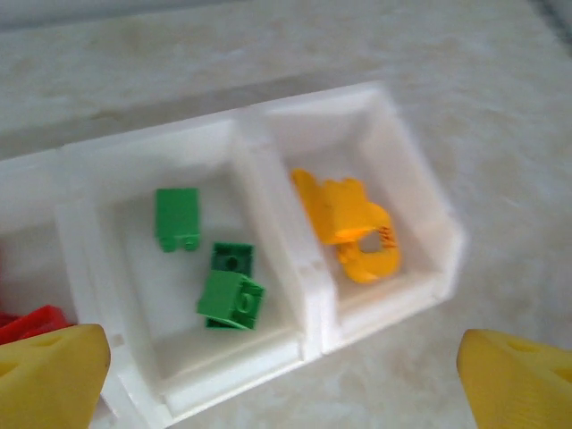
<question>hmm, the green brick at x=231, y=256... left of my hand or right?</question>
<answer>left</answer>
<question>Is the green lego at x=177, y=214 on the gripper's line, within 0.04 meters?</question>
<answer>no</answer>
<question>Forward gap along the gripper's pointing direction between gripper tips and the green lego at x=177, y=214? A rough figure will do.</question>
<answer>around 16 centimeters</answer>
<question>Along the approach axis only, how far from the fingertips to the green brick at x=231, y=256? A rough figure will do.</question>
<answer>around 16 centimeters</answer>
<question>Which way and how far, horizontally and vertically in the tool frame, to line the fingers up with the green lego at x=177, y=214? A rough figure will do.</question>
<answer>left: 8 centimeters, then down: 4 centimeters</answer>
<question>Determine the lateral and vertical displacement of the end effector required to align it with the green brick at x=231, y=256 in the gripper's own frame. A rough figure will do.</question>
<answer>left: 4 centimeters, then down: 7 centimeters</answer>
